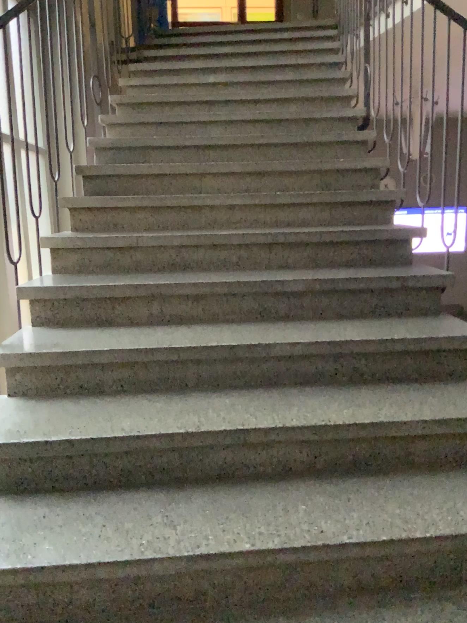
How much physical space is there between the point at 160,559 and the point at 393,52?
101 inches

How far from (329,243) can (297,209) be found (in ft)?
0.96

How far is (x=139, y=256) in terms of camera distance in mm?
2373

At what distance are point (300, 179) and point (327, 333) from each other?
123 centimetres

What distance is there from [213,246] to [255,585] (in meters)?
1.41

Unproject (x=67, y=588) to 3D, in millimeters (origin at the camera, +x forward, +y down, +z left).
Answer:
(1273, 625, 375)

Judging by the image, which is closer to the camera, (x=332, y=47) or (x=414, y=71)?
(x=414, y=71)

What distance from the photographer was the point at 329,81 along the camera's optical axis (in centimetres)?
386

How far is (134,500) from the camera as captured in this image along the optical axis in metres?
1.46

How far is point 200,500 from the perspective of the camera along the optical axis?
1451mm

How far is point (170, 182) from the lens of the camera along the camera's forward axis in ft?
9.33

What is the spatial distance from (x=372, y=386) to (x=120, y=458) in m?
0.82

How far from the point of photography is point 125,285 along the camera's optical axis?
2.10 metres

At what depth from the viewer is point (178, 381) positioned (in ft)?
6.04

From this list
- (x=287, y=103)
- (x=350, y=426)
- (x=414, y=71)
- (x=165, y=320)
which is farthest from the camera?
(x=287, y=103)

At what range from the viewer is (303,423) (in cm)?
157

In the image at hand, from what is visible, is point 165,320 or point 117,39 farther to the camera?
point 117,39

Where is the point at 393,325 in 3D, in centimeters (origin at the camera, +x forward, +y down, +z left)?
(196, 5, -56)

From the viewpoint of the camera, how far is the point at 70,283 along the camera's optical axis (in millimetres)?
2128

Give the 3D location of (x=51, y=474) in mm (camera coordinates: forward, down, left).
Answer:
(1529, 443, 495)

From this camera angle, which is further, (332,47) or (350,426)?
(332,47)

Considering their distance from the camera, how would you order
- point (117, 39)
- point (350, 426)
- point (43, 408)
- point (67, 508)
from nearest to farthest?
point (67, 508) < point (350, 426) < point (43, 408) < point (117, 39)

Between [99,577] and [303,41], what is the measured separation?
424cm
